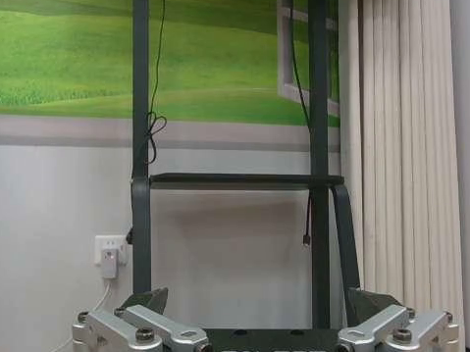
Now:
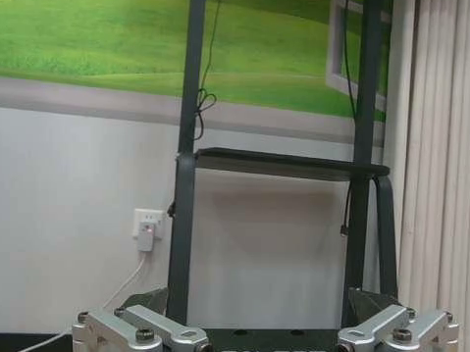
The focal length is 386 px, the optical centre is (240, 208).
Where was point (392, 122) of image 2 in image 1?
[346, 127]
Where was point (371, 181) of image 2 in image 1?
[329, 190]
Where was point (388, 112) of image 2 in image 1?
[341, 117]
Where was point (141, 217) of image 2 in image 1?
[102, 243]
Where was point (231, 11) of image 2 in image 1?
[177, 28]
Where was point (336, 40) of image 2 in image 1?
[284, 50]
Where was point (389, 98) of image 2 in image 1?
[341, 104]
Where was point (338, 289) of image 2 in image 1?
[307, 296]
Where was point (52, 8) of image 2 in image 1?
out of view
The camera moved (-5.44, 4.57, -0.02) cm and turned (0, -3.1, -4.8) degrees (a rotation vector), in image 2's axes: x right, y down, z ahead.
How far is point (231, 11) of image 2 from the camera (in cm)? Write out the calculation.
Match in image 1: (177, 28)
Lens distortion: small
Without the rotation = (177, 28) rotated by (0, 3.1, 4.8) degrees = (213, 25)
Disparity in x = 213 - 231 = -18 px
Pixels from centre = 213 - 240 = -27 px
Depth = (focal length × move right - pixels from centre × move ahead) / disparity = (386 × (-5.44) - (-27) × (-0.02)) / (-18) = (-2099.84 - 0.54) / (-18) = -2100.38 / (-18) = 116.7 cm
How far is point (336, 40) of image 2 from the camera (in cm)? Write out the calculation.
Match in image 1: (284, 50)
Lens distortion: small
Without the rotation = (284, 50) rotated by (0, 3.1, 4.8) degrees = (319, 54)
Disparity in x = 319 - 336 = -17 px
Pixels from centre = 319 - 240 = 79 px
Depth = (focal length × move right - pixels from centre × move ahead) / disparity = (386 × (-5.44) - 79 × (-0.02)) / (-17) = (-2099.84 - (-1.58)) / (-17) = -2098.26 / (-17) = 123.4 cm
